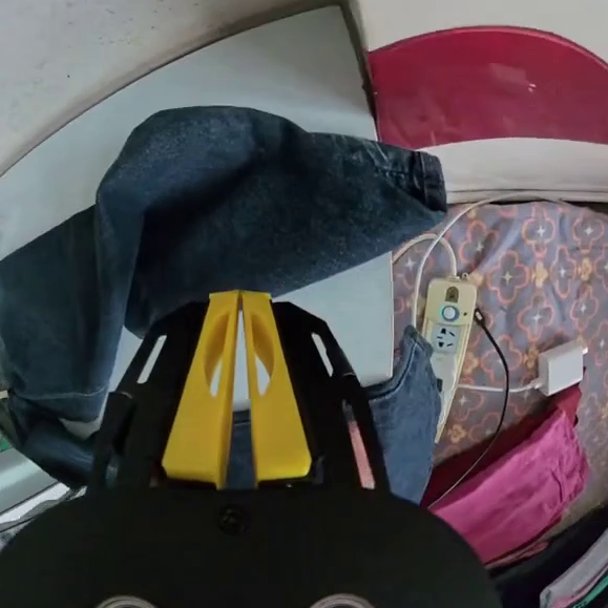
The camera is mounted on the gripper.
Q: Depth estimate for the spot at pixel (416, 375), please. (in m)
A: 0.277 m.
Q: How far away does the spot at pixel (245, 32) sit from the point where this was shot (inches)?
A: 8.9 in.
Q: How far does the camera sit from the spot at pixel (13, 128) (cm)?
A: 25.3 cm.
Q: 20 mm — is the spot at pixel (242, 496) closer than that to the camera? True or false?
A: False.
